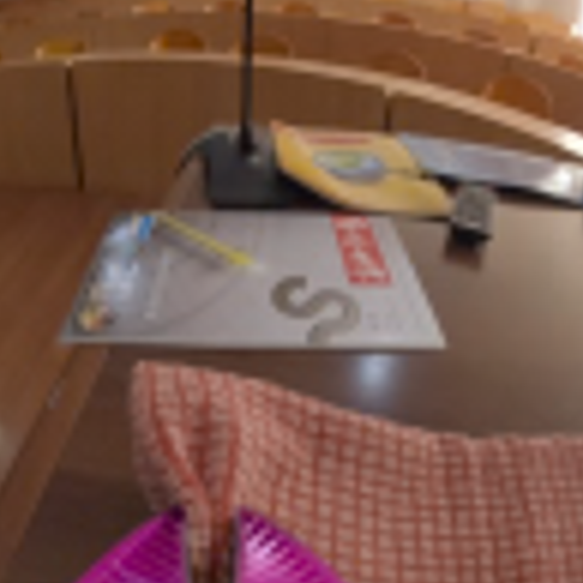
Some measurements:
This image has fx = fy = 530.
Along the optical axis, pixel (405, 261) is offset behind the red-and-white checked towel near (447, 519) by 23.6 cm.
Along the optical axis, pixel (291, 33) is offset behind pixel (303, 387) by 284.4 cm.
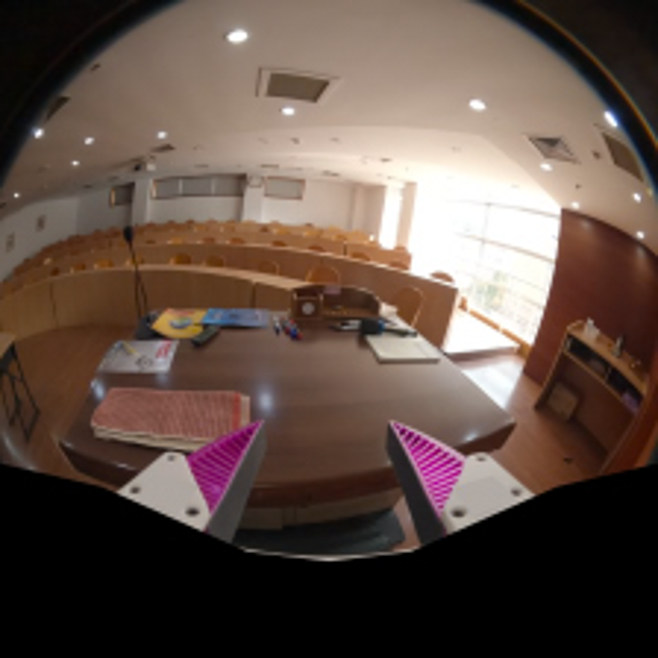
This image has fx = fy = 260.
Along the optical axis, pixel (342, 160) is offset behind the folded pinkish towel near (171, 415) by 349.7 cm.
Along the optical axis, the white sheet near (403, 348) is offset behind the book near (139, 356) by 31.0 cm.
